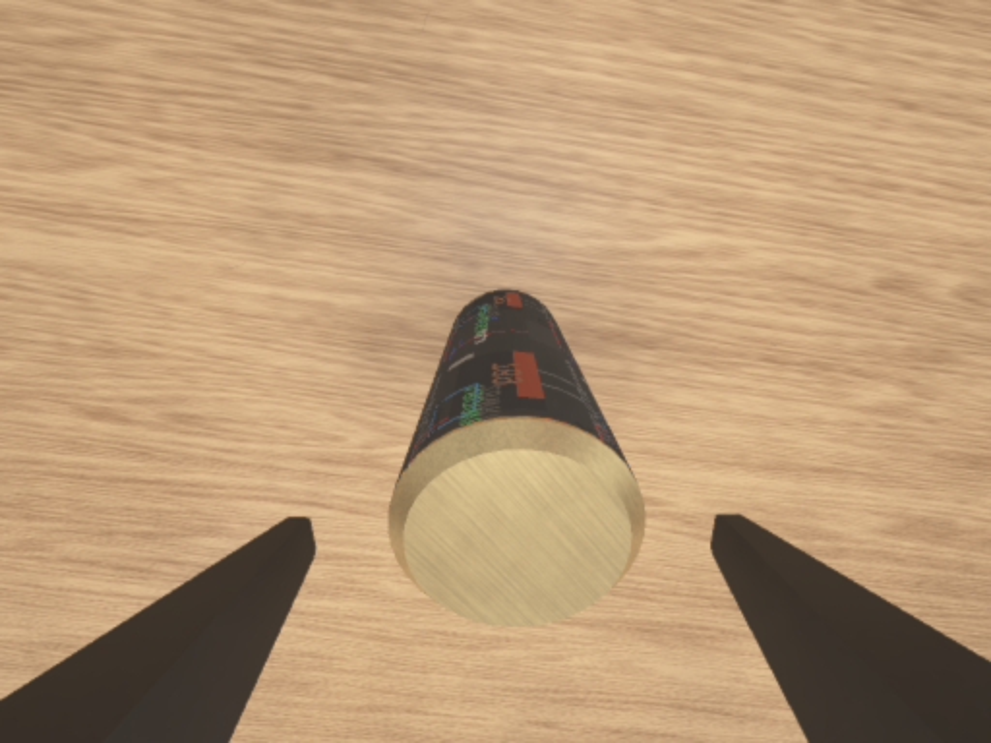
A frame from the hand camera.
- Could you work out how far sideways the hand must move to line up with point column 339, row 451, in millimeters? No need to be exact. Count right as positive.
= -92
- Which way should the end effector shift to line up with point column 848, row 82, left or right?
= right
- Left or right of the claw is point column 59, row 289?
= left
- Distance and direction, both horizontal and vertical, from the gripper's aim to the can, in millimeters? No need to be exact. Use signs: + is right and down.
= [0, -20]
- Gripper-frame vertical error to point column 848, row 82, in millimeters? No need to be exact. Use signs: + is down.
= -117
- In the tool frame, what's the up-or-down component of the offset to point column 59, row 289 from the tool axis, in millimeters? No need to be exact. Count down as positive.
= -35
